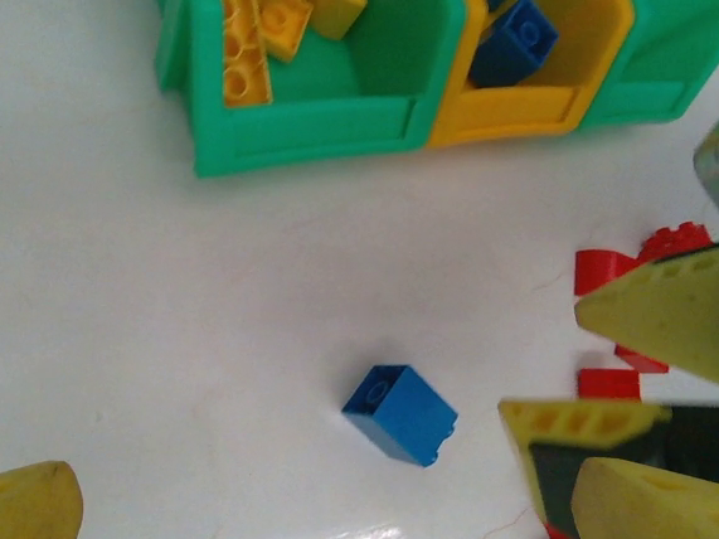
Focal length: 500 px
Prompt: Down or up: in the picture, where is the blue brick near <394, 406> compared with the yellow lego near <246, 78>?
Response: down

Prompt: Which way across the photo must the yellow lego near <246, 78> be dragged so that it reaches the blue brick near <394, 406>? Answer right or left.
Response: right

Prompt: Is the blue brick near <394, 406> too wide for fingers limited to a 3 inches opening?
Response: no

